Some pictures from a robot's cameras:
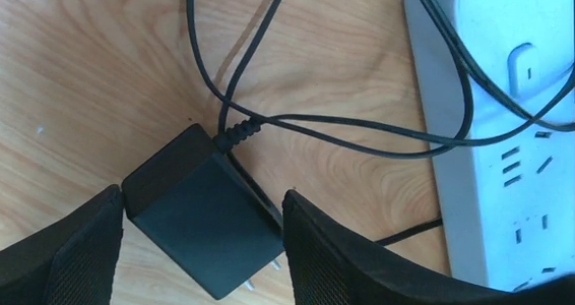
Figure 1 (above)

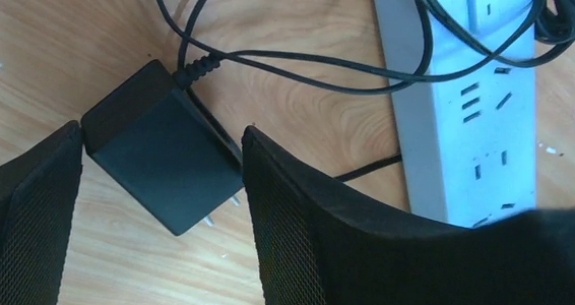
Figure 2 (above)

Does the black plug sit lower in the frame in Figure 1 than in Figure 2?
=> yes
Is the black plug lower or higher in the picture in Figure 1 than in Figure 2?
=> lower
